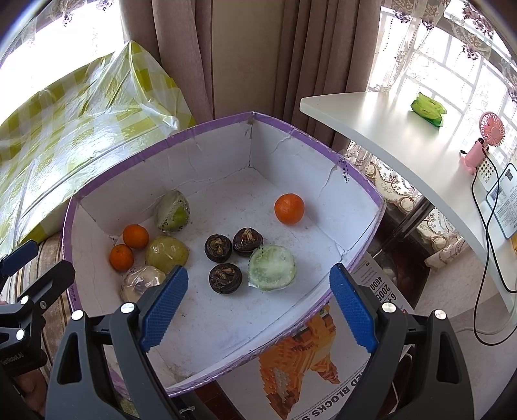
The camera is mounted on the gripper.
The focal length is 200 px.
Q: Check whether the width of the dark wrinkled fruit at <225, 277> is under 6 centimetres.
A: yes
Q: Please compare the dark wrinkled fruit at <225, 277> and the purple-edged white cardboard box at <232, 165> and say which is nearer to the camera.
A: the dark wrinkled fruit
